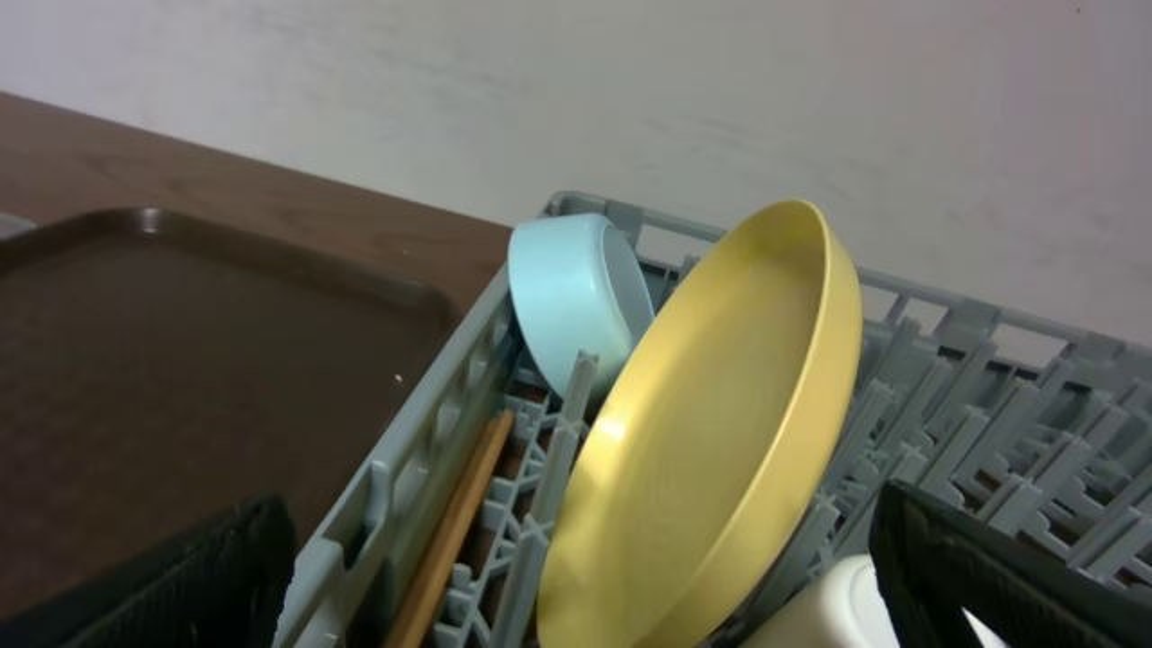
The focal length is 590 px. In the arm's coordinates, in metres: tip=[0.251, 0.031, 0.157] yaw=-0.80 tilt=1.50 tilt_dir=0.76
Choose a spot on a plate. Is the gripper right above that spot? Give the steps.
Plate: at (722, 449)
Where the gripper would land: below the image
Offset right in the image ≈ 0.076 m
Offset up in the image ≈ 0.119 m
Image right, in the arm's axes = (cos(yaw), sin(yaw)) = (cos(-0.80), sin(-0.80)) = (0.697, -0.717)
Image up, in the arm's axes = (-sin(yaw), cos(yaw)) = (0.717, 0.697)
Move = offset right × image right + offset up × image up = 0.076 × (0.697, -0.717) + 0.119 × (0.717, 0.697) = (0.138, 0.028) m
New position = tip + move = (0.251, 0.031) + (0.138, 0.028) = (0.389, 0.059) m
Distance to move = √(0.138² + 0.028²) = 0.141 m
Lined up (within 0.02 m)? 0.141 ≥ 0.02, so no
